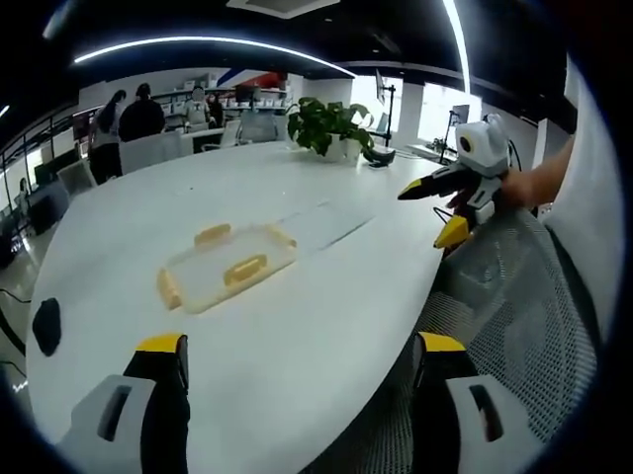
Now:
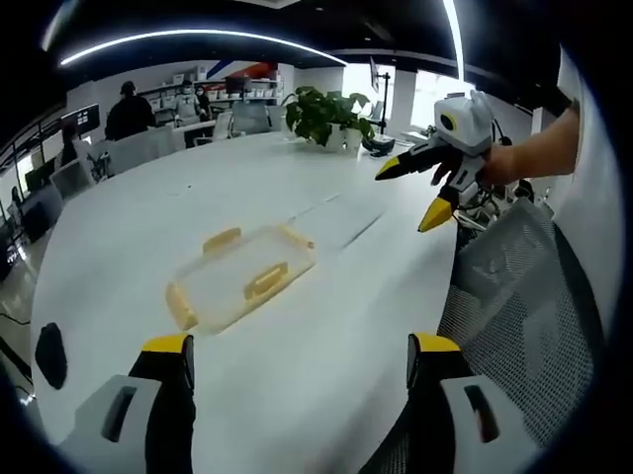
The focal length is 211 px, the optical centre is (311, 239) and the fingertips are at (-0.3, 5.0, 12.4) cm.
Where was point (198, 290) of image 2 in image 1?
[186, 275]
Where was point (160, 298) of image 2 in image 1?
[152, 281]
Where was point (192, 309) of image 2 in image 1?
[177, 290]
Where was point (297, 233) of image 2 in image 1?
[282, 232]
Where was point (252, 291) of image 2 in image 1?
[231, 278]
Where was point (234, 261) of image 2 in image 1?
[222, 253]
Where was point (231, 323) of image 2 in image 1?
[211, 305]
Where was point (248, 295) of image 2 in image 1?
[227, 281]
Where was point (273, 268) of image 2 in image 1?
[252, 258]
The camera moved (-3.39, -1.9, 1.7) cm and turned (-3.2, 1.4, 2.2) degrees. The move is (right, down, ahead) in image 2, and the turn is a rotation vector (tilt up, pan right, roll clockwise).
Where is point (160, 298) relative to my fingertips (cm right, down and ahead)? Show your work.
Match in image 1: (152, 281)
Lens distortion: too large to triangulate
Depth ≈ 20.3 cm
Right of the camera ≈ -18.6 cm
Down from the camera ≈ 7.4 cm
Offset = (right, down, depth) - fingertips = (-18.6, 7.4, 20.3) - (-0.3, 5.0, 12.4) = (-18.3, 2.4, 7.9) cm
Between the fingers? no
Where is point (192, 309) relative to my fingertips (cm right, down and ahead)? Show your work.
Match in image 1: (177, 290)
Lens distortion: large, but it mostly cancels out here
With the camera's turn undone = (177, 290) rotated by (3.2, -1.4, -2.2) degrees = (173, 284)
Parallax in y = 284 - 309 = -25 px
Pixels from centre = 284 - 239 = 45 px
Depth = (focal length × move down - pixels from centre × move ahead) / parallax = (211 × (-1.9) - 45 × 1.7) / (-25) = (-400.9 - 76.5) / (-25) = -477.4 / (-25) = 19.1 cm
Right of the camera ≈ -12.8 cm
Down from the camera ≈ 7.6 cm
Offset = (right, down, depth) - fingertips = (-12.8, 7.6, 19.1) - (-0.3, 5.0, 12.4) = (-12.5, 2.6, 6.7) cm
Between the fingers? no
